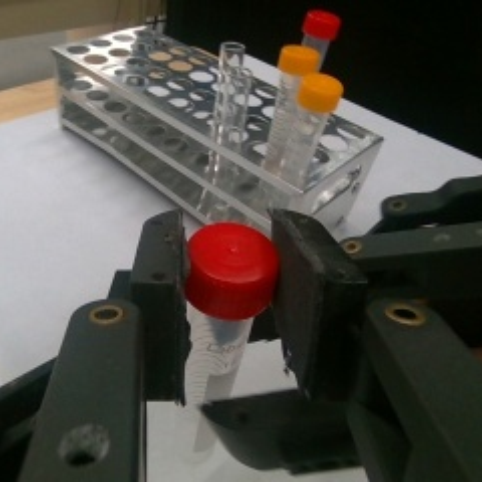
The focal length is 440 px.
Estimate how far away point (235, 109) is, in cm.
28.2
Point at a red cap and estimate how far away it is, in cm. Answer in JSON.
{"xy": [231, 280], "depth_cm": 8.7}
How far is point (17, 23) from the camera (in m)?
1.437
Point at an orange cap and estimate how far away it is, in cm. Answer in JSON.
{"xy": [320, 91], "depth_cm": 20.7}
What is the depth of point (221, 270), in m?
0.089
